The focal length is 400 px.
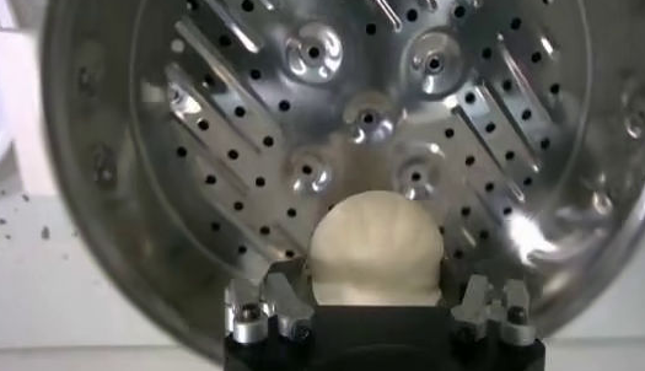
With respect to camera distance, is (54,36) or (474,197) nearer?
(54,36)

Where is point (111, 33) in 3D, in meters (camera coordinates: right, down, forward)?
(-0.103, -0.074, 0.201)

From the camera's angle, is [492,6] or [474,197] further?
[474,197]

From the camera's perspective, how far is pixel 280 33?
0.229 m

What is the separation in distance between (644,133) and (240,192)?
0.237 m

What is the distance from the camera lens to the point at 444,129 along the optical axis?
0.248 meters

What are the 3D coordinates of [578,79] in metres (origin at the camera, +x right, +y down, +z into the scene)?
(0.158, -0.066, 0.235)

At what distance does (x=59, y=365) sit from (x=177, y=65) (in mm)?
423

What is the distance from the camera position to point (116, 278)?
0.203 meters

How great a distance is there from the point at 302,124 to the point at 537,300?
0.176 m

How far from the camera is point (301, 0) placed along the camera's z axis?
0.222 m

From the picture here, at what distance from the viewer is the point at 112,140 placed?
219 millimetres

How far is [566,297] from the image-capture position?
22.2 cm

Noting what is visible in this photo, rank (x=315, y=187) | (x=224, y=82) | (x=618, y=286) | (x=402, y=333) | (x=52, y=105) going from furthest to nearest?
(x=618, y=286) > (x=315, y=187) > (x=224, y=82) > (x=52, y=105) > (x=402, y=333)

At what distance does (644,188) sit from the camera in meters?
0.196

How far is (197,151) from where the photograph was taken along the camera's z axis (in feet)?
0.851

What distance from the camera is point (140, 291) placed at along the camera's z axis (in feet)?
0.685

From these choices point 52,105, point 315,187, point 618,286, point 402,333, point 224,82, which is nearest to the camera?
point 402,333

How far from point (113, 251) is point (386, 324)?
13.6 centimetres

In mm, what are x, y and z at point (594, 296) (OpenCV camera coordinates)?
(153, 63, 216)

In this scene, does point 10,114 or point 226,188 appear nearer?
point 10,114

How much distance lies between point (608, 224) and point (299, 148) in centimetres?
18.6

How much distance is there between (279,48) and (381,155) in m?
0.090
